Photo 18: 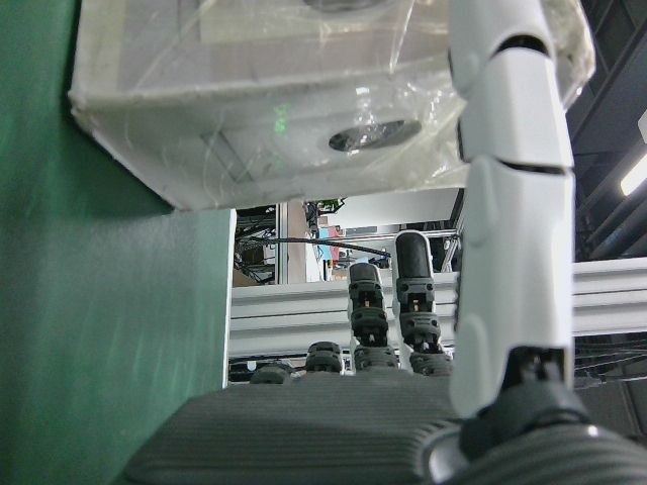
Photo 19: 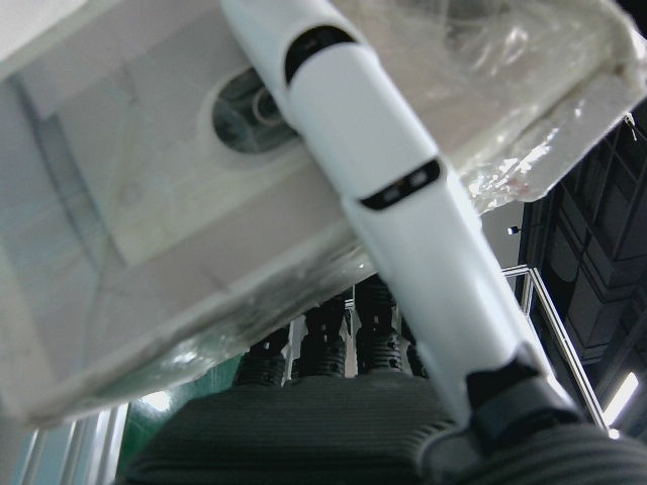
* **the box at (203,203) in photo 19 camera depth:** 10.6 centimeters
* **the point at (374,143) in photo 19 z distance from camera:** 7.7 centimeters
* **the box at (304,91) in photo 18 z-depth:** 12.8 centimeters
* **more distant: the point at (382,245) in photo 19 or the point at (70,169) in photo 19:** the point at (70,169) in photo 19
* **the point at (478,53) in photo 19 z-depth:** 10.3 centimeters
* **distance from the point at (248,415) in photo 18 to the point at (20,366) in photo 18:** 6.7 centimeters
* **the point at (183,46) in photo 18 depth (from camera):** 13.3 centimeters
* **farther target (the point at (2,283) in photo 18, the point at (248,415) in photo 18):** the point at (2,283) in photo 18
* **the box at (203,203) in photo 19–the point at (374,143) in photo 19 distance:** 4.6 centimeters
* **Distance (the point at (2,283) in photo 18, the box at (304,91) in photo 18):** 8.9 centimeters
